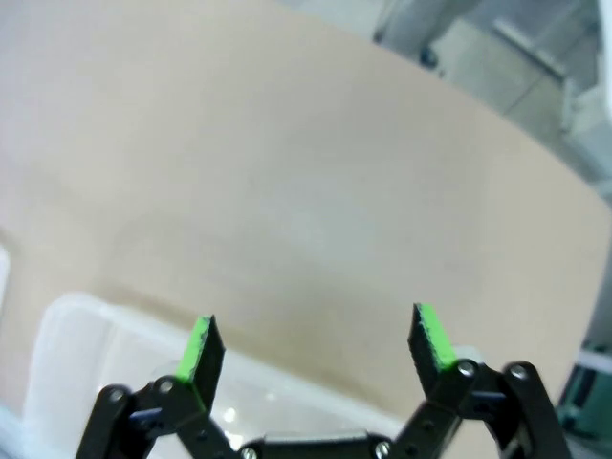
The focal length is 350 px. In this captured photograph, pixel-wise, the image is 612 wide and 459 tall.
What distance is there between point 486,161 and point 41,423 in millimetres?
617

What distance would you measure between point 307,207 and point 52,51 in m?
0.398

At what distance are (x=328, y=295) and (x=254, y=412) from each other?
141 millimetres

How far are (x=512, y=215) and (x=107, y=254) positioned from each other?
1.445ft

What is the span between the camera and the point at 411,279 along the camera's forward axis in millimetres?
334

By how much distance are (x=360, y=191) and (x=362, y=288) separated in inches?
3.70

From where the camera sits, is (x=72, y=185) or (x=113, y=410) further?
(x=72, y=185)

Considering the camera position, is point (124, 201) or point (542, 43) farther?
point (542, 43)

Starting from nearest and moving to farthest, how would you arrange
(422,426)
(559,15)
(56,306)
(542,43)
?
(422,426), (56,306), (559,15), (542,43)

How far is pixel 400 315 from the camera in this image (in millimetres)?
331

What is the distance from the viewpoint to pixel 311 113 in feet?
1.105

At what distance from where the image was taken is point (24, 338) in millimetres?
293

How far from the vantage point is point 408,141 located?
34.4cm

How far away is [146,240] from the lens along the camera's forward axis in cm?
31.4

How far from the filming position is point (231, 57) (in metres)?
0.334

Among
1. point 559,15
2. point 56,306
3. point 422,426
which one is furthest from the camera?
point 559,15

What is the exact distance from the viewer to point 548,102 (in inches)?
54.32

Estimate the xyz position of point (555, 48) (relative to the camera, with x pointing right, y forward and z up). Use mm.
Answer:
(1339, 1315, 1012)

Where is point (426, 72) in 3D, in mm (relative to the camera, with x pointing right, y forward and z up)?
(139, 354, 190)

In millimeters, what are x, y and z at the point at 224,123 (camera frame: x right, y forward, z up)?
(-82, 328, 112)

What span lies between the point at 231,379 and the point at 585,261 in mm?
464

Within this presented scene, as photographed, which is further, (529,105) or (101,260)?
(529,105)

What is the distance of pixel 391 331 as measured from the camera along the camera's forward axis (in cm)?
32.9
